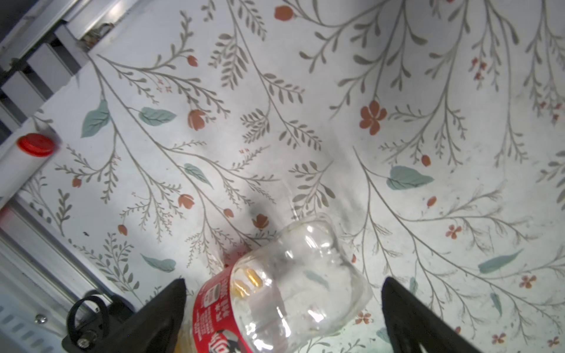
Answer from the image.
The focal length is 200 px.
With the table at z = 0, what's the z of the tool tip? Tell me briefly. The tips are 60 mm up.
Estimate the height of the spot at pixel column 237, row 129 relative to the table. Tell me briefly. Its height is 0 mm.
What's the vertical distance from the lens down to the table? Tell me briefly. It's 136 mm up.
